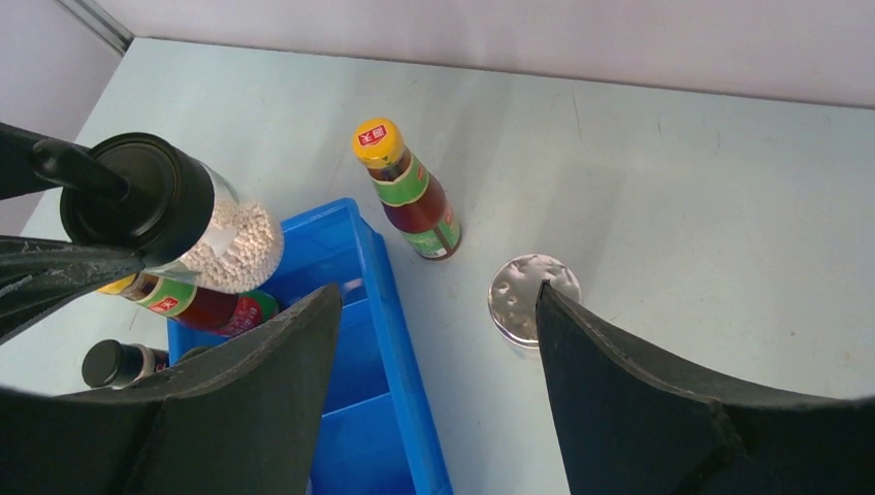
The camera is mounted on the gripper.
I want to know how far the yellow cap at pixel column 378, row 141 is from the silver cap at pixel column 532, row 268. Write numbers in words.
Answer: five inches
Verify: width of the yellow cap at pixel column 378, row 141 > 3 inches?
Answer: no
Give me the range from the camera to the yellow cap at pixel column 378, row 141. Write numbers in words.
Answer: eleven inches
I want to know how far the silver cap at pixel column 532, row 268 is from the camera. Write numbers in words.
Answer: eleven inches
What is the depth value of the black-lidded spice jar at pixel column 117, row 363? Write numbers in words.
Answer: fifteen inches
